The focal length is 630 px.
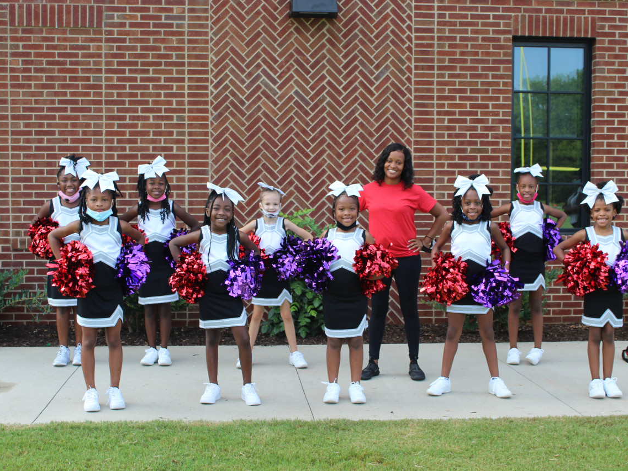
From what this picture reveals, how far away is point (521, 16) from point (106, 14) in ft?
15.6

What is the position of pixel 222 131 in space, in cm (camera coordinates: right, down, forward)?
(-105, -119, 718)

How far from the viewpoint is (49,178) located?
708 cm

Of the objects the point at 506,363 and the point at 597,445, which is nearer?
the point at 597,445

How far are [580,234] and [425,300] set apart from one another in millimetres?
2588

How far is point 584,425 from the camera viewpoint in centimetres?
411

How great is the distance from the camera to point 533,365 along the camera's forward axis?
18.9 feet

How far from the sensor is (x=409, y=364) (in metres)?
5.81

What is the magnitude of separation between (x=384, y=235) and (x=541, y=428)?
6.15ft

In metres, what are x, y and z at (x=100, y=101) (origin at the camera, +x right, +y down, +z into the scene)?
(-2.40, -1.51, 7.08)

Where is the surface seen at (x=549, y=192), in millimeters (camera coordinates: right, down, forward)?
(2878, -527, 7650)

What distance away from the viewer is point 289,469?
11.1ft

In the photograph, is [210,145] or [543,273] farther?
[210,145]

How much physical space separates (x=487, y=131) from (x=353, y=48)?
1.86 metres

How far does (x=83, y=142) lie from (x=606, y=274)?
18.1 feet

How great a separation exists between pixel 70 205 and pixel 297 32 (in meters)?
3.24

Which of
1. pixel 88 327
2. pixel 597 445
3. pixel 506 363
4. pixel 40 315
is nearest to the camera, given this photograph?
pixel 597 445

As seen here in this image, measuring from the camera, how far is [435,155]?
7.34 meters

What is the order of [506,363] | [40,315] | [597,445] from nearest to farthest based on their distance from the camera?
1. [597,445]
2. [506,363]
3. [40,315]

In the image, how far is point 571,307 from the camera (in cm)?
746

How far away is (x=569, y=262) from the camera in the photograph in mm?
4793

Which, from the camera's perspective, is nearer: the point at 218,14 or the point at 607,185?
the point at 607,185

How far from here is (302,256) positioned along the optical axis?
456cm
